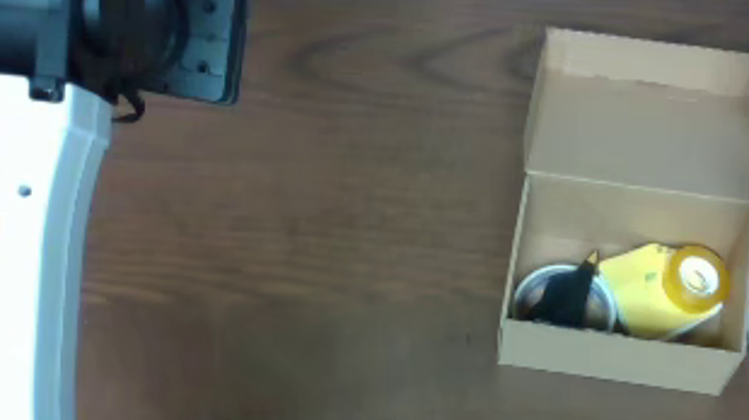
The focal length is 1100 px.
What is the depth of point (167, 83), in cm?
59.7
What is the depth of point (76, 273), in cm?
45.9
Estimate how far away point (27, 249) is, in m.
0.420
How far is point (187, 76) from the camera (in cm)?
59.6
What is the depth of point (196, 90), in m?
0.598
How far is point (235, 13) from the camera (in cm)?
58.9
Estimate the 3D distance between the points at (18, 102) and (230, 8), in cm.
20.2
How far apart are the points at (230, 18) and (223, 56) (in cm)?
2.0
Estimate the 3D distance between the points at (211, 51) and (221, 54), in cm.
0.5
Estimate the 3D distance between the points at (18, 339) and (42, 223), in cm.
4.5
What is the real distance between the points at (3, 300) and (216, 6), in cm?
24.1
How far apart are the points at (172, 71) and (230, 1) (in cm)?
4.9
